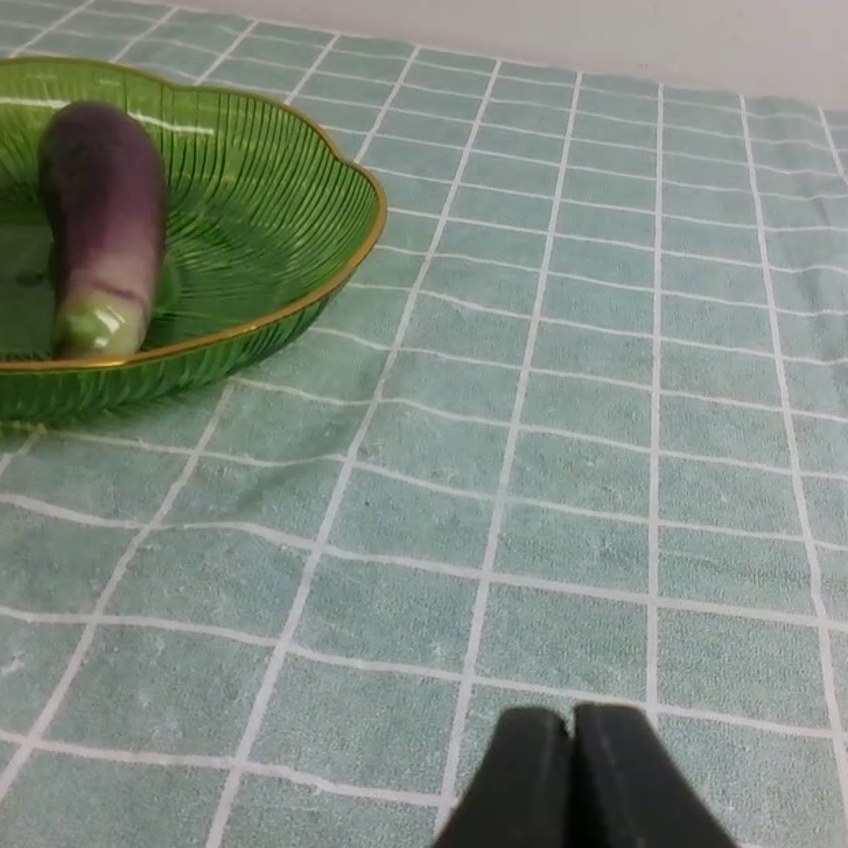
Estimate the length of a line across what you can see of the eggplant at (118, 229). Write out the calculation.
Real span: about 3.6 cm
Opposite edges: (51, 229), (164, 229)
Span in the image = 164 - 51 = 113 px
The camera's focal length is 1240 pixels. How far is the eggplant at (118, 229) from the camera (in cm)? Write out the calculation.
Depth = focal length * real span / span in the image = 1240 * 3.6 / 113 = 39.5 cm
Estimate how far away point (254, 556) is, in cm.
34.7
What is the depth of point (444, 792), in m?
0.289
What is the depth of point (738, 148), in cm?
67.8
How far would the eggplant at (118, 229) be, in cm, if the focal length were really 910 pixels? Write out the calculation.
Depth = focal length * real span / span in the image = 910 * 3.6 / 113 = 29.0 cm
